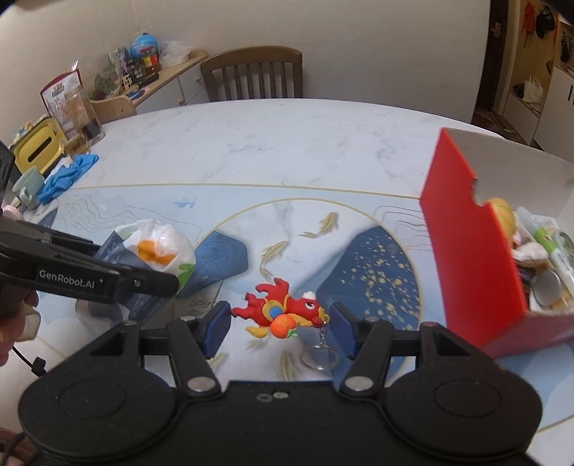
camera proximity the red dragon keychain seen at <283, 312> vs the table seen at <273, 143>: The red dragon keychain
measured depth of the red box seen at <477, 258>: 16.3 centimeters
the blue fish-pattern mat seen at <377, 280> z-depth: 24.4 centimeters
the wooden chair seen at <248, 72> camera range: 99.5 centimeters
shallower of the spot at pixel <400, 89> and the spot at pixel <337, 278>: The spot at pixel <337, 278>
the spot at pixel <375, 112> depth (from camera): 45.7 centimeters
the spot at pixel <272, 68> depth from viewpoint: 95.6 centimeters
